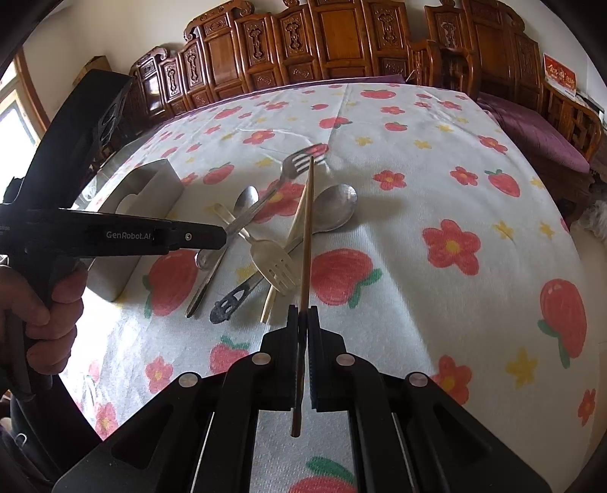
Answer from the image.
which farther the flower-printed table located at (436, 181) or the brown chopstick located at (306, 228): flower-printed table
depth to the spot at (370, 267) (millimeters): 172
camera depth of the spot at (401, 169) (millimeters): 233
